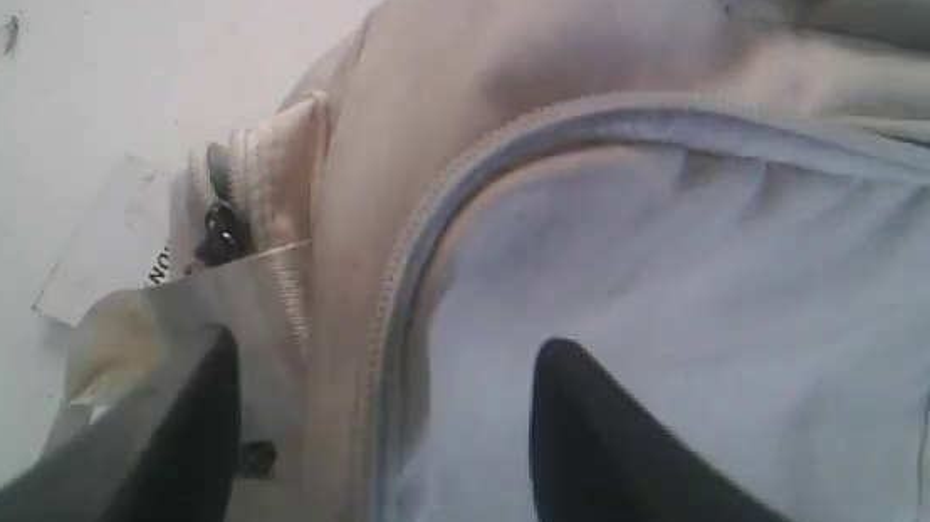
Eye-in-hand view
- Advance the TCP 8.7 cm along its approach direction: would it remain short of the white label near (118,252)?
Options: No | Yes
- Yes
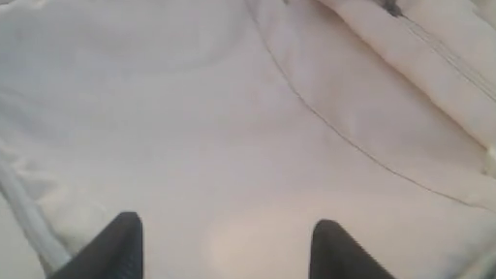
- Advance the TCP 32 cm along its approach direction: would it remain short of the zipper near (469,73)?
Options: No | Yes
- No
